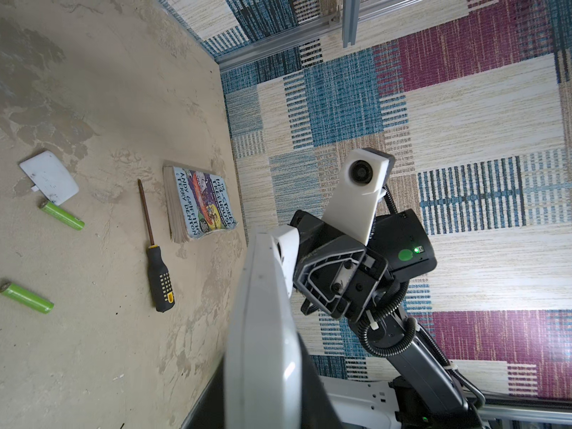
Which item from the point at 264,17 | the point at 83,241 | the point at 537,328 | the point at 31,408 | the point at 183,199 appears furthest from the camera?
the point at 537,328

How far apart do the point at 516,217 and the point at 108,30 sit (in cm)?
91.2

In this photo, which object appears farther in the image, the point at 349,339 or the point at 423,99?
the point at 349,339

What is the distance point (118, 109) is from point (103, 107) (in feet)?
0.078

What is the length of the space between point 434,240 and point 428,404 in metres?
0.397

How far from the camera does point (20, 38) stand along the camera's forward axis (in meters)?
0.219

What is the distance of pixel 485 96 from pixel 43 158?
2.816 feet

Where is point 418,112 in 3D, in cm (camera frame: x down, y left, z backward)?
(-25.1, -34.2, -65.3)

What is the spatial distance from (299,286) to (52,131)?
1.008 feet

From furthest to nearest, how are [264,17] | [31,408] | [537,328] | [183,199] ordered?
1. [537,328]
2. [264,17]
3. [183,199]
4. [31,408]

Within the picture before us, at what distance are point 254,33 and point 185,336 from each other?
72.9 centimetres

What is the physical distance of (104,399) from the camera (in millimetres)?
269

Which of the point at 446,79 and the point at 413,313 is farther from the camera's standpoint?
the point at 413,313

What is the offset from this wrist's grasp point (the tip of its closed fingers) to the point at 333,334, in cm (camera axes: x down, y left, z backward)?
(30.3, -15.1, -68.6)

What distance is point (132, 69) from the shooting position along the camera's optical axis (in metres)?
0.364

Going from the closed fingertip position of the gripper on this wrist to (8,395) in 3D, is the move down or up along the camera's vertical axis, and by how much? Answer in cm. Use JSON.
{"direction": "down", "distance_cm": 9.8}

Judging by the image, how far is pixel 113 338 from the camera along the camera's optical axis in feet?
0.942

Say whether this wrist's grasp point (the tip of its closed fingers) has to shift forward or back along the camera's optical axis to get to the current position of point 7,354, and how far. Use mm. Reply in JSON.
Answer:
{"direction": "forward", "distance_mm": 96}

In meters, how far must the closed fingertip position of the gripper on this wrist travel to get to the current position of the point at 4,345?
0.260

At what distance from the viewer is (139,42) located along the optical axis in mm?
387

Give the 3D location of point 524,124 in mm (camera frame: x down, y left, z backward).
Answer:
(-199, -557, -609)

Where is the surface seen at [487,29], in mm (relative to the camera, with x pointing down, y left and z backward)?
(-414, -478, -604)

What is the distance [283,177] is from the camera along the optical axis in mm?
752

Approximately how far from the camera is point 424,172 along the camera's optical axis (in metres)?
0.665

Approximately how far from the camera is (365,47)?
2.176ft

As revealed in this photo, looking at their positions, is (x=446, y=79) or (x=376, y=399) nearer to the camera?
(x=376, y=399)

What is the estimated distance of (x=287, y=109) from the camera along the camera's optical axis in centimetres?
72.6
